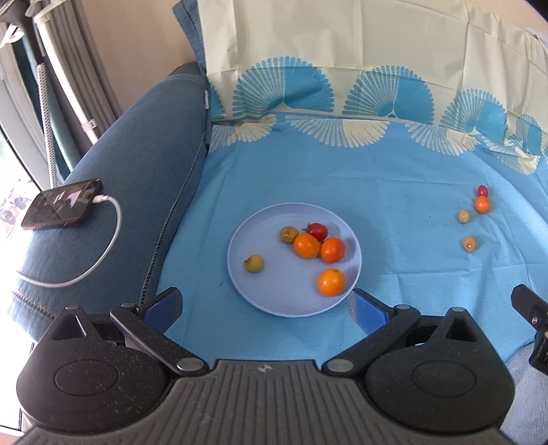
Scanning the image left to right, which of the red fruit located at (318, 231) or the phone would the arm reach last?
The red fruit.

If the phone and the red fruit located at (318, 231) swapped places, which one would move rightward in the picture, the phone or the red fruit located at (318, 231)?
The phone.

